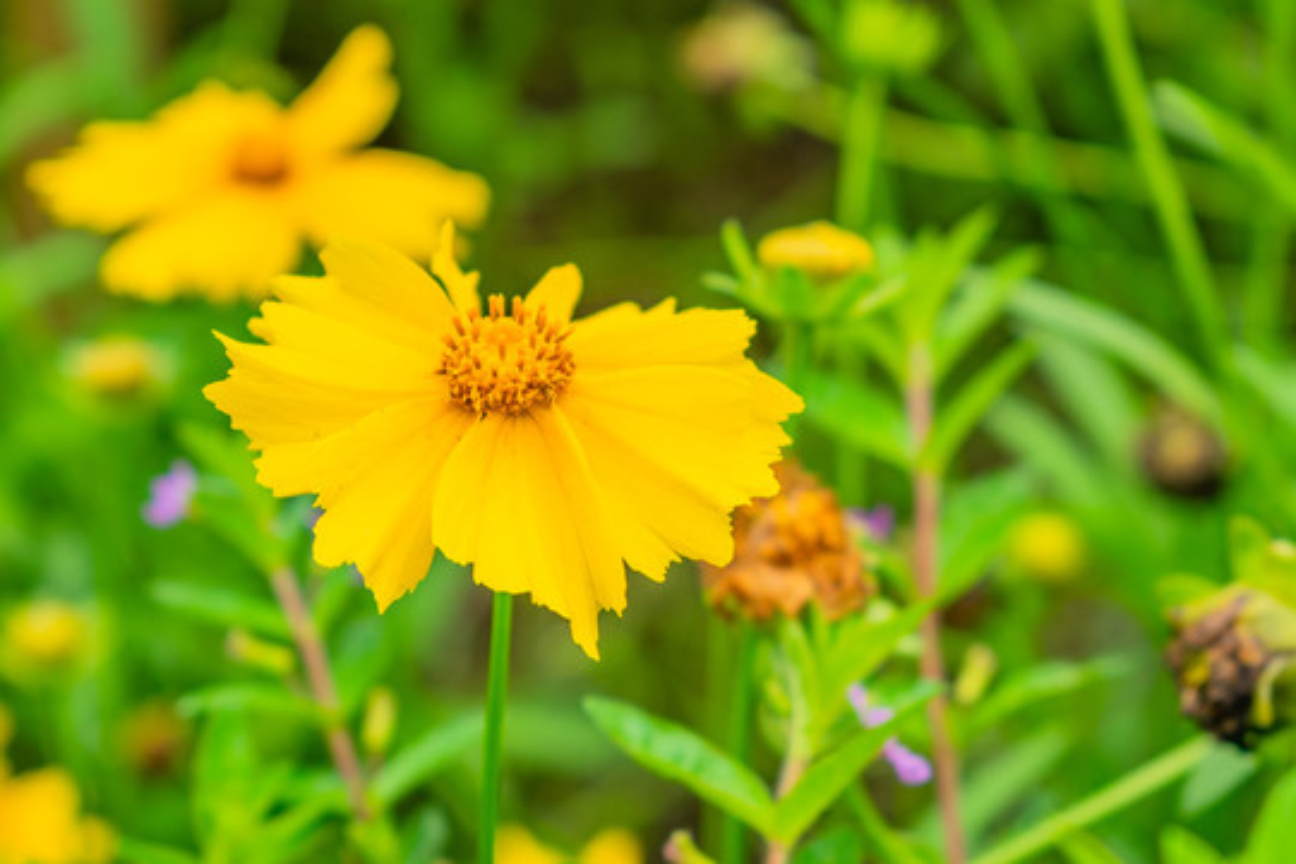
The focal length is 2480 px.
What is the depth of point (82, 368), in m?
0.370
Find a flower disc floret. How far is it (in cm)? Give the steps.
Pixel: (507, 358)
Opposite edges: (442, 368), (570, 351)
Apparent size = sqrt((570 - 442)^2 + (368 - 351)^2) = 129 px
Real size: about 1.1 cm
Depth = focal length * real size / apparent size = 2480 * 1.1 / 129 = 21.1 cm
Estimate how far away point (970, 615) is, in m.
0.348
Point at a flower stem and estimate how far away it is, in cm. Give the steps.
Pixel: (322, 687)
Opposite edges: (282, 567), (366, 819)
Apparent size = sqrt((366 - 282)^2 + (819 - 567)^2) = 266 px
Real size: about 2.8 cm
Depth = focal length * real size / apparent size = 2480 * 2.8 / 266 = 26.1 cm
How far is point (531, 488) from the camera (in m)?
0.212
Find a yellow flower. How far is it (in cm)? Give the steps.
Pixel: (505, 428)
Opposite edges: (212, 385), (774, 476)
Apparent size = sqrt((774 - 212)^2 + (476 - 385)^2) = 569 px
Real size: about 4.8 cm
Depth = focal length * real size / apparent size = 2480 * 4.8 / 569 = 20.9 cm
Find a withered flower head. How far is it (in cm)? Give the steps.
Pixel: (790, 555)
Opposite edges: (711, 603), (846, 522)
Apparent size = sqrt((846 - 711)^2 + (603 - 522)^2) = 157 px
Real size: about 1.4 cm
Depth = focal length * real size / apparent size = 2480 * 1.4 / 157 = 22.1 cm
